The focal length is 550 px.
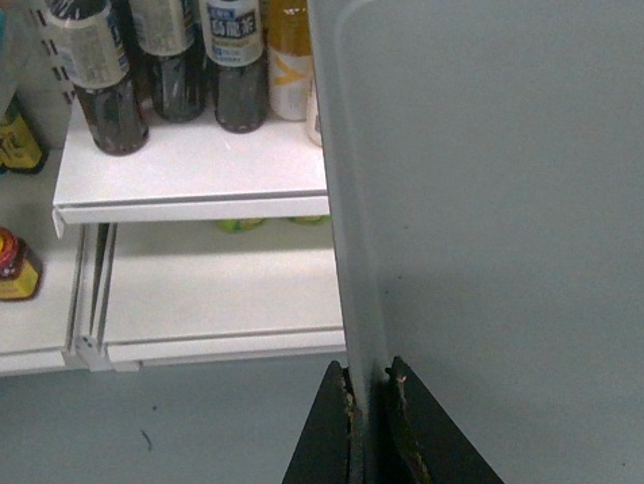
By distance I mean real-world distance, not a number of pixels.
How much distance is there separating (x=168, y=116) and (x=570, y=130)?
1.965 feet

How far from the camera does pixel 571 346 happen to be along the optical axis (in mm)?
109

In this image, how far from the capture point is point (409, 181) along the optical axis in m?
0.131

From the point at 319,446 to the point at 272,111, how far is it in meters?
0.654

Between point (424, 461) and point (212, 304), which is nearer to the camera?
point (424, 461)

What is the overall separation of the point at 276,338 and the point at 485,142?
2.331 feet

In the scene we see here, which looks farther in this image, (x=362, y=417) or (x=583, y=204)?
(x=583, y=204)

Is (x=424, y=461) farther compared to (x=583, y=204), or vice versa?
(x=583, y=204)

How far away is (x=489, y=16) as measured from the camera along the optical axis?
0.164 metres

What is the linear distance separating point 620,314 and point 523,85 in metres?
0.068

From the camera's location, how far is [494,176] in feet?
0.433

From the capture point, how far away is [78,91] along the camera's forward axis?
57.3 cm

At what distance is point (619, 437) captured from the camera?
100 mm

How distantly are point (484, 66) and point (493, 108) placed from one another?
16mm

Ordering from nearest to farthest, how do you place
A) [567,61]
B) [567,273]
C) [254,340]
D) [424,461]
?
[424,461] < [567,273] < [567,61] < [254,340]

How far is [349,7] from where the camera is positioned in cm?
16.0

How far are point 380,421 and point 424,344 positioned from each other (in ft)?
0.084

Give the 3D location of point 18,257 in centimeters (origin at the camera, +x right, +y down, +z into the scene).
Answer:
(-42.7, 2.2, 75.7)

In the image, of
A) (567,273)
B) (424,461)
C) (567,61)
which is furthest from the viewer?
(567,61)

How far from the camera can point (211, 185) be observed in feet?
2.061

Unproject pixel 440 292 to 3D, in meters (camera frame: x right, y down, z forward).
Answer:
(0.025, 0.011, 0.116)

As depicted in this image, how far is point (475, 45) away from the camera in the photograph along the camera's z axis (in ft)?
0.516

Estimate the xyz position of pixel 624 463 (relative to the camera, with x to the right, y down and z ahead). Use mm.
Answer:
(55, 40, 98)
